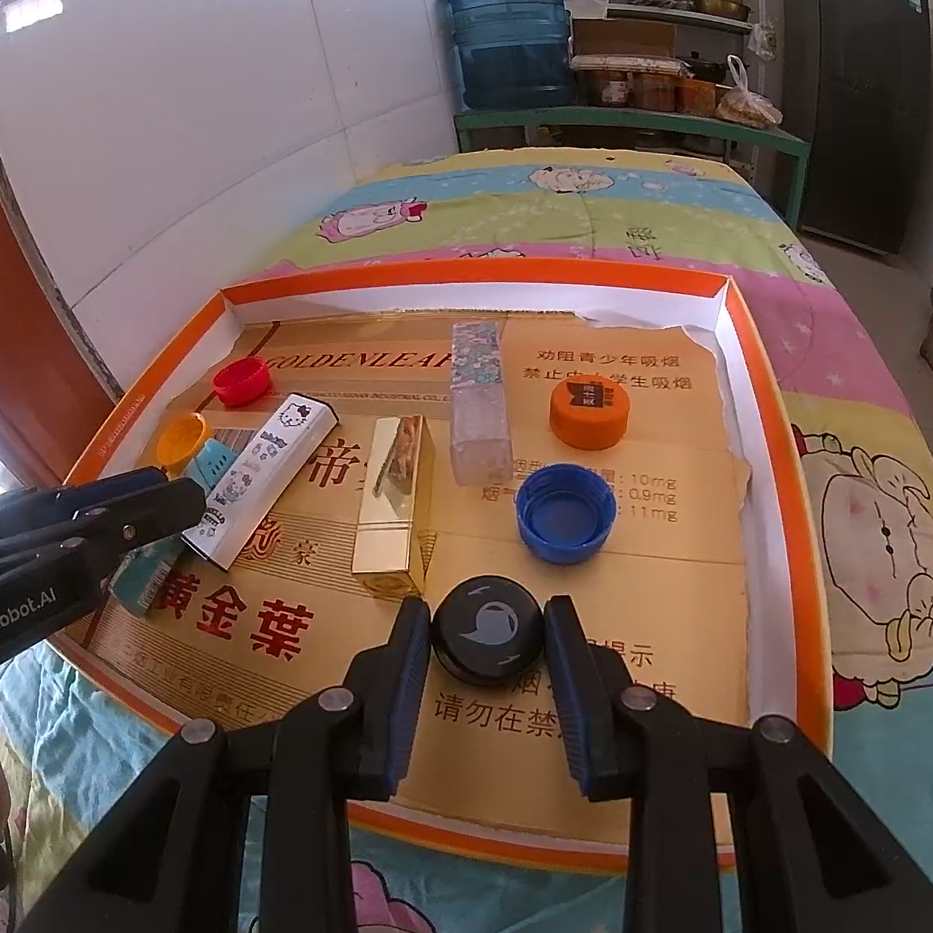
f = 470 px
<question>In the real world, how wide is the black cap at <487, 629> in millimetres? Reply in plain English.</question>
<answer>Looks like 30 millimetres.</answer>
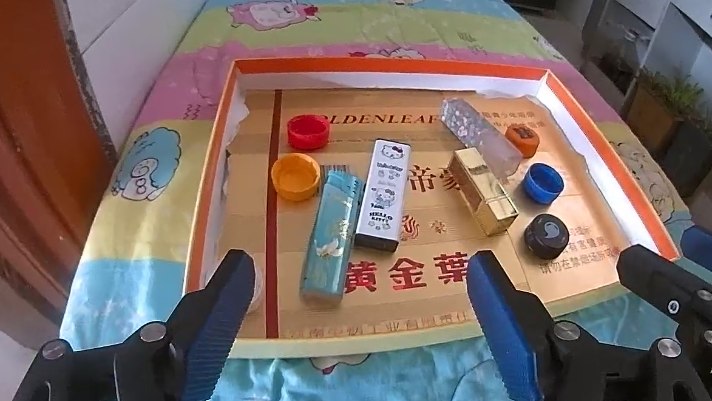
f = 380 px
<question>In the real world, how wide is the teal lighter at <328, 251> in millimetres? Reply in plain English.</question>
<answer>Looks like 22 millimetres.</answer>
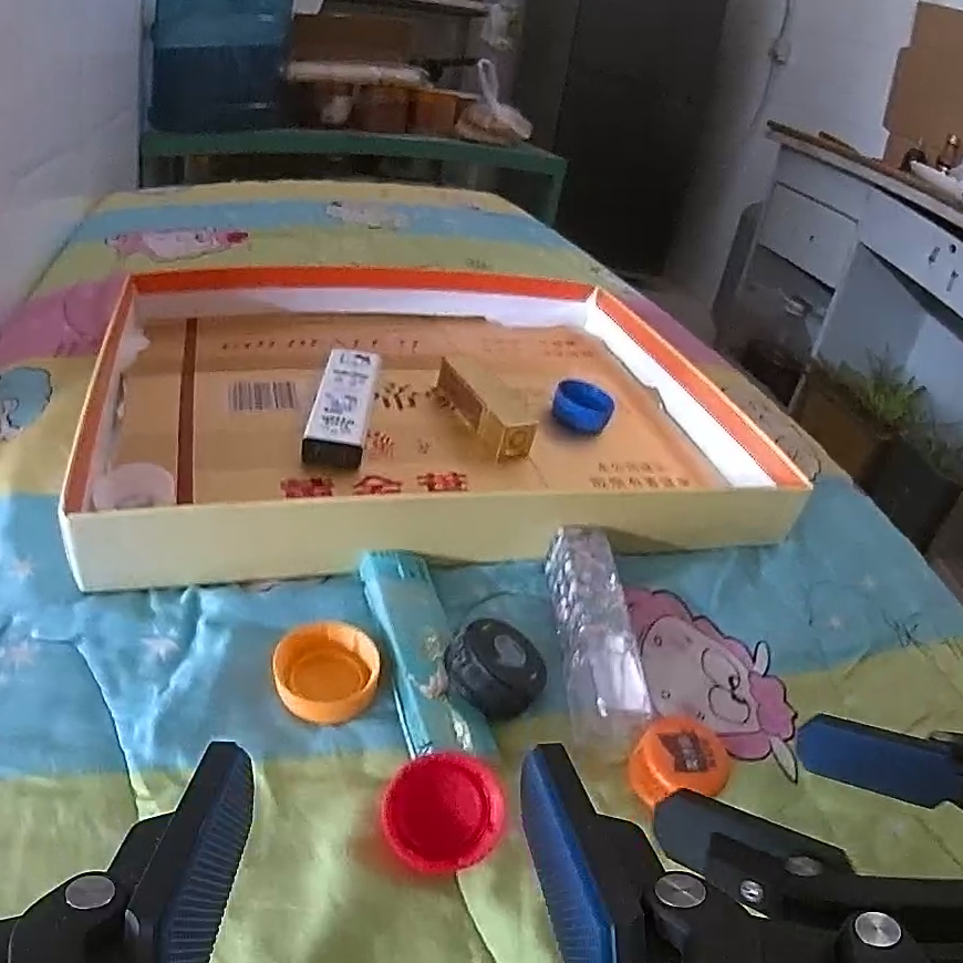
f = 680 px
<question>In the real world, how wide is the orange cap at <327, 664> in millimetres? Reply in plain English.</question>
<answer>Looks like 31 millimetres.</answer>
